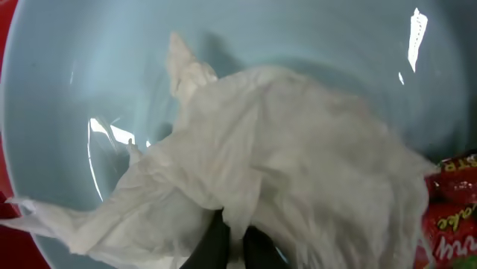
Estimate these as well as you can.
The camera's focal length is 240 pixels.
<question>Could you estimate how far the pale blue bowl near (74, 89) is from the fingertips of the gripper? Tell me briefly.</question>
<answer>roughly 8.5 cm</answer>
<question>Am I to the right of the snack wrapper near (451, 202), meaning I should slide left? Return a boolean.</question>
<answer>false</answer>
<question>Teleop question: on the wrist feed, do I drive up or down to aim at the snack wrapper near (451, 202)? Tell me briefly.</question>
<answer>Looks like up.</answer>
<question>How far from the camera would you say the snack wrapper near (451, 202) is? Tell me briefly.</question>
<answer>Close to 8.2 cm.</answer>
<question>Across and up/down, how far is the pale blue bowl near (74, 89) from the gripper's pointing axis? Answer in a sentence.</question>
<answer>You'd move 6.6 cm to the left and 4.6 cm up.</answer>
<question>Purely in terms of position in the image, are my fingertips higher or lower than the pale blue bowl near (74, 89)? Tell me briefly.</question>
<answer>In the image, the fingertips appear lower than the pale blue bowl near (74, 89).</answer>
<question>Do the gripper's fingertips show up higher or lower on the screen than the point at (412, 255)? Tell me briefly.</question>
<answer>In the photo, the gripper's fingertips appear higher than the point at (412, 255).</answer>
